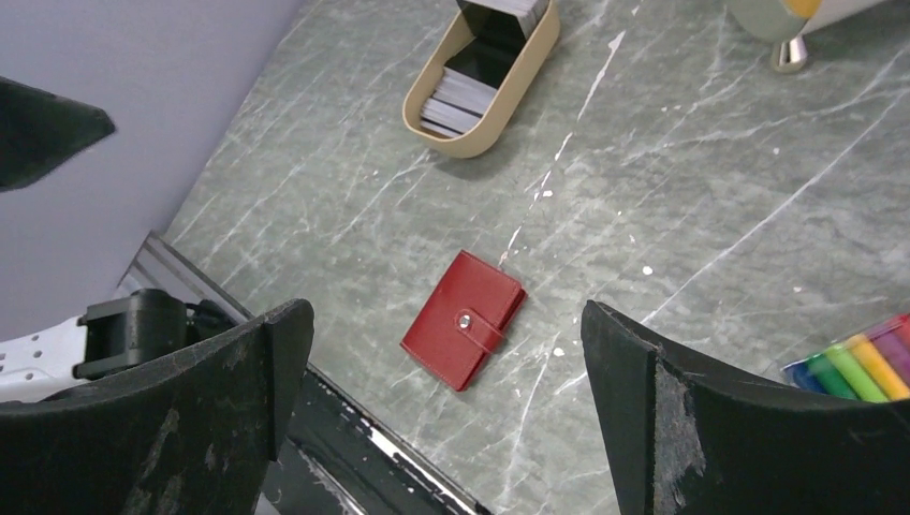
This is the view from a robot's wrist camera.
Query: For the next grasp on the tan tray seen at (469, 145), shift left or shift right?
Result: right
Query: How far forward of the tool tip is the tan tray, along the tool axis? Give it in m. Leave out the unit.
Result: 0.284
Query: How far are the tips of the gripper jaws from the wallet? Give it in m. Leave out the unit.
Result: 0.258
